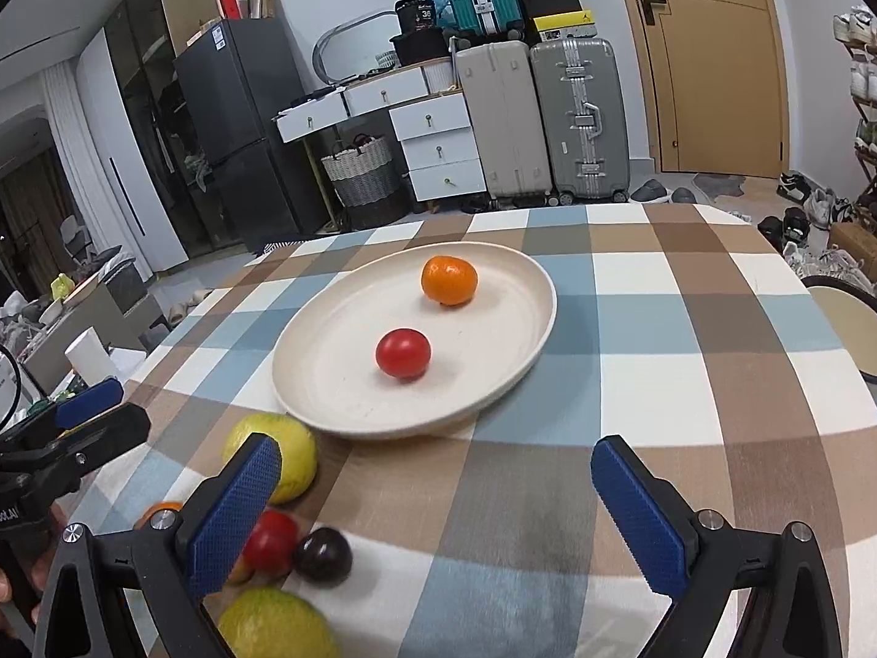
[request] Width of the red tomato please.
1) 94 millimetres
2) 153 millimetres
3) 57 millimetres
4) 35 millimetres
[reply] 4)
[request] Can you tell how far the dark plum is from the camera?
1) 142 millimetres
2) 66 millimetres
[reply] 1)
[request] Figure out whether the red tomato or the yellow-green fruit is nearer the camera.
1) the yellow-green fruit
2) the red tomato
[reply] 1)
